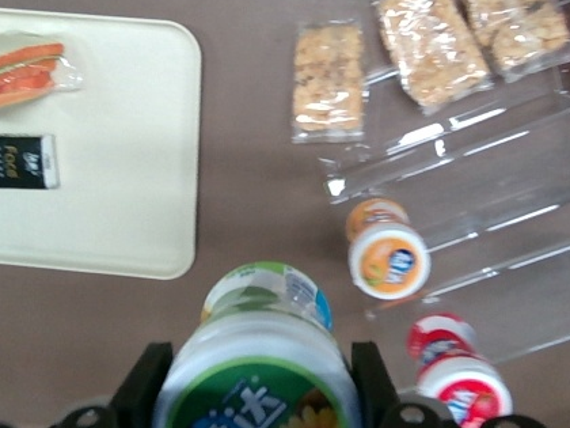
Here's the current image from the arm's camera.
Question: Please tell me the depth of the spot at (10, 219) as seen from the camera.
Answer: 57.0 cm

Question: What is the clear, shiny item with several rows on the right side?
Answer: It is a transparent plastic tray or organizer with row-like compartments.

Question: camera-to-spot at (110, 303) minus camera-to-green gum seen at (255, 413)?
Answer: 46.0 cm

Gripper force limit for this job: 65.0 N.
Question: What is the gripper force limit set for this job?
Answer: 65.0 N

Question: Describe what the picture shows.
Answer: A robot or hand-held gripper is at a white-lidded container with a green label, with wrapped snacks, smaller capped containers, a clear plastic organizer and a pale tray on a brownish surface.

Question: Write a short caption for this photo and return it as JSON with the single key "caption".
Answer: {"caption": "Wrist-camera view of a gripper among packaged snacks and small tubs beside a tray"}

